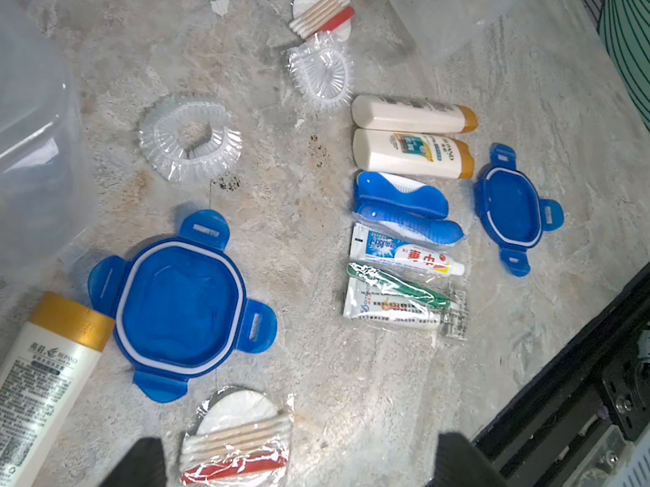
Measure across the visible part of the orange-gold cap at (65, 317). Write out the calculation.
Actual size ~ 4.2 cm
Edge pixels: (37, 305), (109, 337)
Size in pixels = sqrt((109 - 37)**2 + (337 - 305)**2) = 79 px
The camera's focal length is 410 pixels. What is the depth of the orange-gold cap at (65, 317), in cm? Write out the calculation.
Depth = focal length * actual size / size in pixels = 410 * 4.2 / 79 = 21.8 cm
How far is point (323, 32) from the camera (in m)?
0.382
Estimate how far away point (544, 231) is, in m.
0.442
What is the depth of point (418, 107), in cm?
38.8
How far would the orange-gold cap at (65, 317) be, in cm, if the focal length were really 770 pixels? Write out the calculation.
Depth = focal length * actual size / size in pixels = 770 * 4.2 / 79 = 40.9 cm
